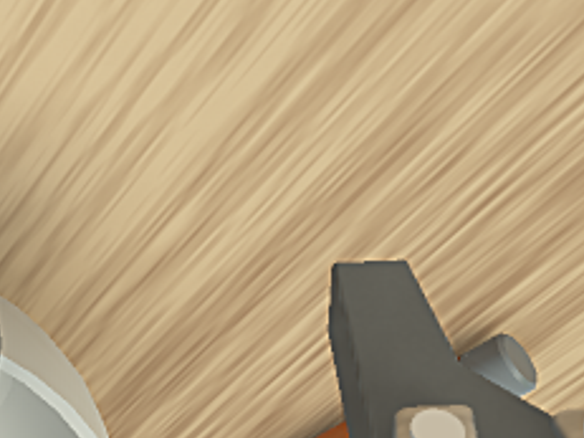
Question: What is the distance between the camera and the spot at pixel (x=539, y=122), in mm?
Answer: approx. 180 millimetres

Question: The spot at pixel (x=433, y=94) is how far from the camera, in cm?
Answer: approx. 17.5 centimetres

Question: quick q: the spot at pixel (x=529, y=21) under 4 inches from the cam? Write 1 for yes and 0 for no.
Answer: 0

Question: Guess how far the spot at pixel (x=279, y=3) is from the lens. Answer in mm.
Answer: approx. 160 millimetres

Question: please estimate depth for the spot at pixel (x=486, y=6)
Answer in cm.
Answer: approx. 16.3 centimetres

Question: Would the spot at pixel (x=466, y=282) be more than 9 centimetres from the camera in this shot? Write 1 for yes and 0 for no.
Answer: 1

